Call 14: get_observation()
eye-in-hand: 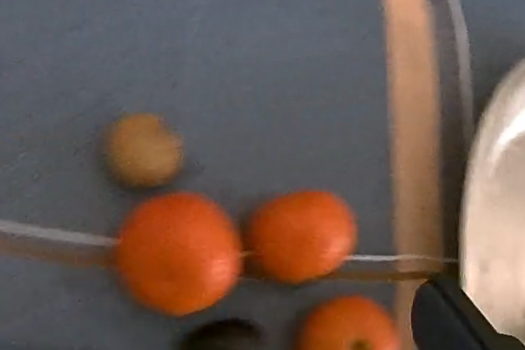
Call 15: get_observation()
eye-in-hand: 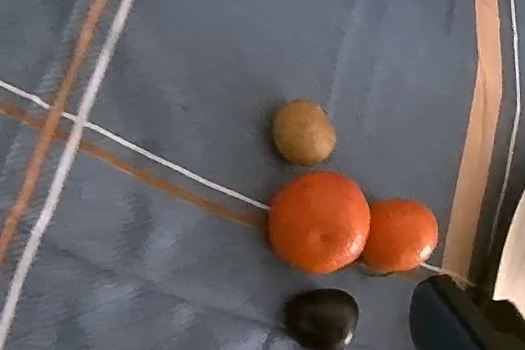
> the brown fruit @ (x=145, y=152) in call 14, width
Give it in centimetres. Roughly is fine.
3 cm
